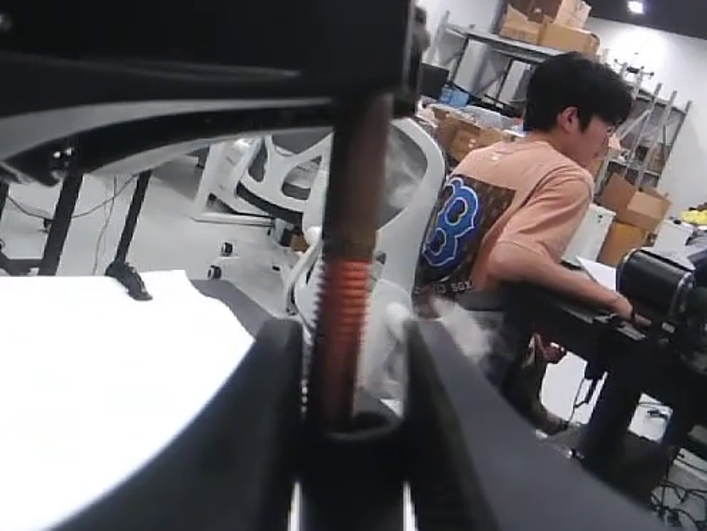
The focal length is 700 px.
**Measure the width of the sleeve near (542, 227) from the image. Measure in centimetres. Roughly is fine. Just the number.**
12

